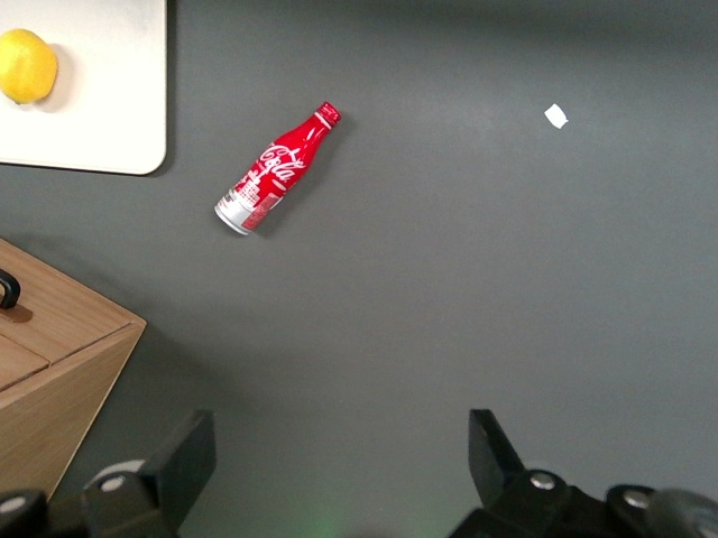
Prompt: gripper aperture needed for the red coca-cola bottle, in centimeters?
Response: I'd put it at 4.8 cm.

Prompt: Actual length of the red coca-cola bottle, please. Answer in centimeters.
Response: 18.5 cm end to end.

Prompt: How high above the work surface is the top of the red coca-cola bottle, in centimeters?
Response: Its top is 5.1 cm up.

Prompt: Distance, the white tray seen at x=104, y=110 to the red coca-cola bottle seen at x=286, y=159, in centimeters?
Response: Close to 24.9 cm.

